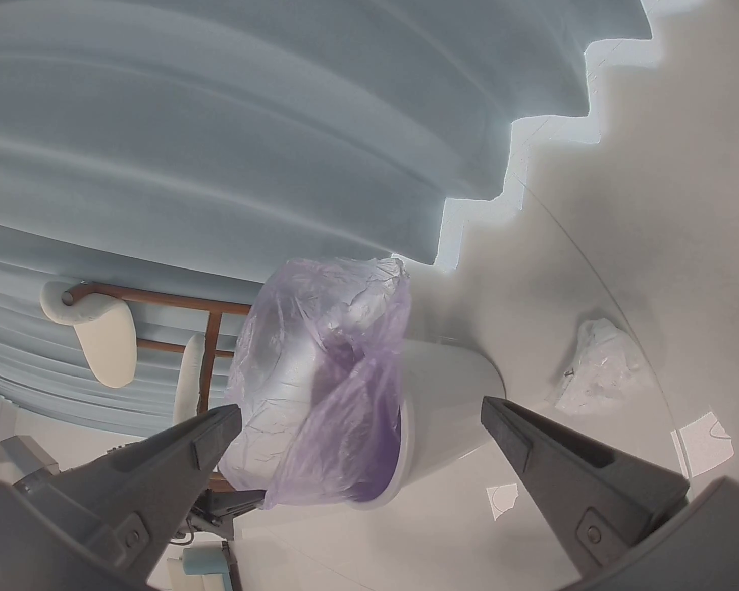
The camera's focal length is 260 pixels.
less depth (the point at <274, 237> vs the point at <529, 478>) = point at <529, 478>
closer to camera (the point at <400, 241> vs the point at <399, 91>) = point at <399, 91>
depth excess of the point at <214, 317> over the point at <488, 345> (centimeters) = 12.9
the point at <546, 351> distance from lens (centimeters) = 33.3
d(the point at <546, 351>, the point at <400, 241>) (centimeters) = 29.6
